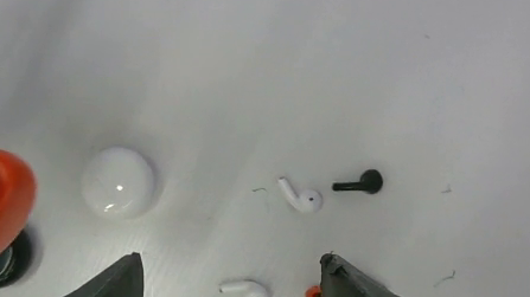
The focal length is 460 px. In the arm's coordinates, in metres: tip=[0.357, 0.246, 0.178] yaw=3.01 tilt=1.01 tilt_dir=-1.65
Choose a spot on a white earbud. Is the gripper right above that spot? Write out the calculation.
White earbud: at (310, 200)
Where the gripper would land: (255, 264)
Gap right in the image ≈ 0.037 m
Gap up in the image ≈ 0.041 m
Image right, in the arm's axes = (cos(yaw), sin(yaw)) = (cos(3.01), sin(3.01)) = (-0.991, 0.131)
Image up, in the arm's axes = (-sin(yaw), cos(yaw)) = (-0.131, -0.991)
Move = gap right × image right + gap up × image up = 0.037 × (-0.991, 0.131) + 0.041 × (-0.131, -0.991) = (-0.042, -0.036) m
Target = tip + move = (0.357, 0.246) + (-0.042, -0.036) = (0.315, 0.210) m
Distance to move = √((-0.042)² + (-0.036)²) = 0.055 m
Lined up (within 0.02 m)? 0.055 ≥ 0.02, so no
